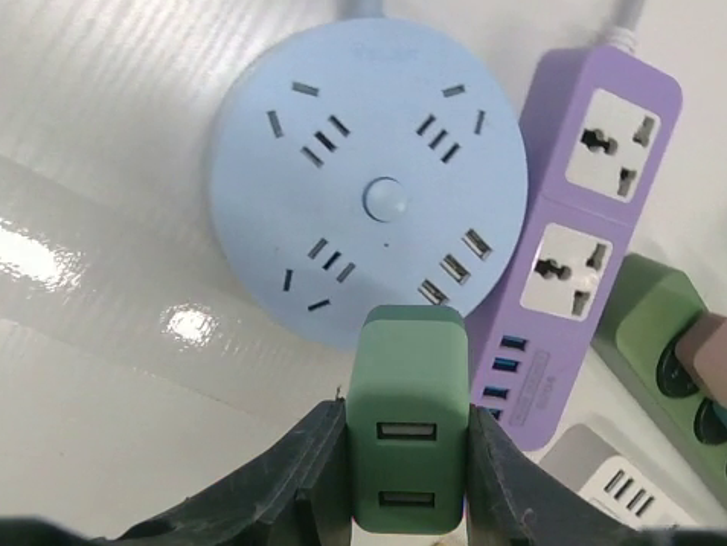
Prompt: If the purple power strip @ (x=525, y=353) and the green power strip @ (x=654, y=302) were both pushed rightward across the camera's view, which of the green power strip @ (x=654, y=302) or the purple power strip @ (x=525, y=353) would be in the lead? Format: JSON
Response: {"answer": "the green power strip"}

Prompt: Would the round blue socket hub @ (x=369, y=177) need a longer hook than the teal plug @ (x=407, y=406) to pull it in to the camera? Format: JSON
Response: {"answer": "yes"}

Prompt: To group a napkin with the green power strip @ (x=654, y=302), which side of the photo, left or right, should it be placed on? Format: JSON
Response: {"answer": "right"}

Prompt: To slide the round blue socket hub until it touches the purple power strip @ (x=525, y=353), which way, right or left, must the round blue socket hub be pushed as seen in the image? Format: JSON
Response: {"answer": "right"}

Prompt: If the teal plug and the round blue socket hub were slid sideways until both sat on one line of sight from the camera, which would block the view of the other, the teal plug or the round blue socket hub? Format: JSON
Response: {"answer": "the teal plug"}

